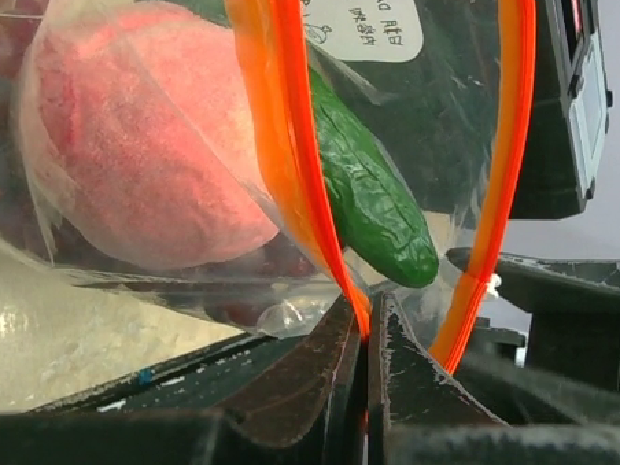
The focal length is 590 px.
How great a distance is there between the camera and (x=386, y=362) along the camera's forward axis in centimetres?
9.4

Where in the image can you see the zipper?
[292,147]

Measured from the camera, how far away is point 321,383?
0.088m

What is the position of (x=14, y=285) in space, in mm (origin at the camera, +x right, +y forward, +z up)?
(-148, 328, -27)

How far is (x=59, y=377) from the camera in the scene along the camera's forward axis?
1.161 feet

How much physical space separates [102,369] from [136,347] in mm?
25

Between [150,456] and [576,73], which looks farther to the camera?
[576,73]

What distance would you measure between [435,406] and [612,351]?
8.06 inches

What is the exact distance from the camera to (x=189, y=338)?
0.429 meters

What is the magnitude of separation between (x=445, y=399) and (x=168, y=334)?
35.3 centimetres

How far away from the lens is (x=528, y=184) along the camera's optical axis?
493 millimetres

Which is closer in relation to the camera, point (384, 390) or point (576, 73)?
point (384, 390)

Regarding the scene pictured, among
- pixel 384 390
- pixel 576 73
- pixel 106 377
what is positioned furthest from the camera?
pixel 576 73

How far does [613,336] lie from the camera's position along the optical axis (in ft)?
0.808

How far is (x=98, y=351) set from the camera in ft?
1.221

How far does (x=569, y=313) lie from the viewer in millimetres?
261

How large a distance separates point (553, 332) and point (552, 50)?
232 millimetres

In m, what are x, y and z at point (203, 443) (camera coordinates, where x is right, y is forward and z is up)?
(-0.006, 0.035, -0.012)
